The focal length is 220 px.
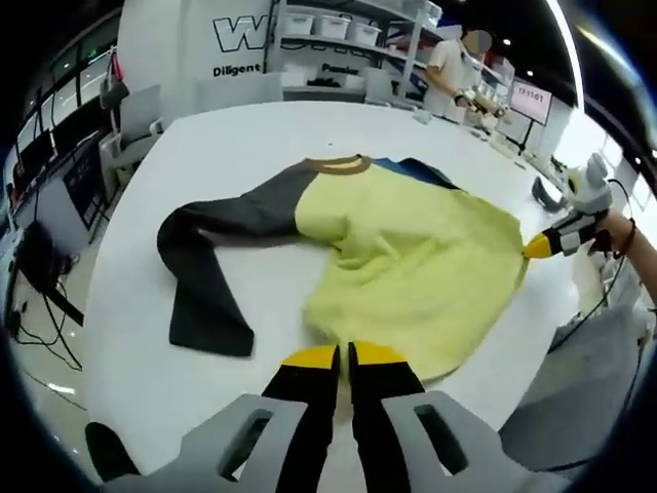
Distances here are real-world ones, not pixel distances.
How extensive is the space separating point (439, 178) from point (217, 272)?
413 millimetres

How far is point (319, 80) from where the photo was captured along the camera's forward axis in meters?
1.731

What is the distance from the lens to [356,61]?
6.804 ft

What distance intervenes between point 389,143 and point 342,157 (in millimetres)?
224

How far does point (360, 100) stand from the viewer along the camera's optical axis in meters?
2.150

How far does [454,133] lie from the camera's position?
0.938m

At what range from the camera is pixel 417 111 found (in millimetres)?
956

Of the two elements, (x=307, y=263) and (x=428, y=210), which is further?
(x=428, y=210)

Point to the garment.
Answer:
(411, 277)

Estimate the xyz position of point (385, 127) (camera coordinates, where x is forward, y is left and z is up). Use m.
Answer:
(0.669, -0.182, 0.417)

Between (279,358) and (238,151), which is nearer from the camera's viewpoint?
(279,358)

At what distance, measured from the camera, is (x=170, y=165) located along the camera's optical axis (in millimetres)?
356

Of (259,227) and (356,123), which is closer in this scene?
(259,227)

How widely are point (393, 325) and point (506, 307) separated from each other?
8.03 inches

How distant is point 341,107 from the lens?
82.7 cm

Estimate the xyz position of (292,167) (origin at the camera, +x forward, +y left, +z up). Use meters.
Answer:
(0.359, 0.073, 0.138)

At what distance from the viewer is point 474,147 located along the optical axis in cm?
82.3

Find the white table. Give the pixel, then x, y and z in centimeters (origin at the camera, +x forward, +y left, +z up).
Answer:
(246, 135), at (48.1, 22.5, 29.0)

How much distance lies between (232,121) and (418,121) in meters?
0.850
